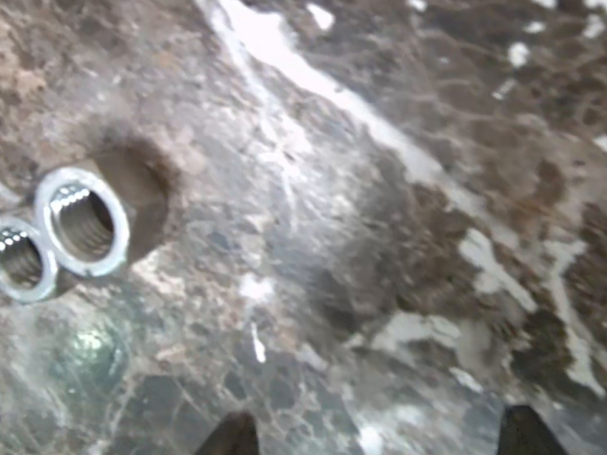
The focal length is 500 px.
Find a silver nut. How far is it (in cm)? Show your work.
Position in the image: (101, 203)
Opposite edges: (46, 242), (157, 180)
Size in the image = √((157 - 46)² + (242 - 180)²) = 127 px
Actual size ≈ 2.7 cm
Distance from the camera = focal length · actual size / size in the image = 500 · 2.7 / 127 = 10.6 cm
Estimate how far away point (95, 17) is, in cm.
11.0
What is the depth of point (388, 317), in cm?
11.1
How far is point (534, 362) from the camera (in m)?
0.107
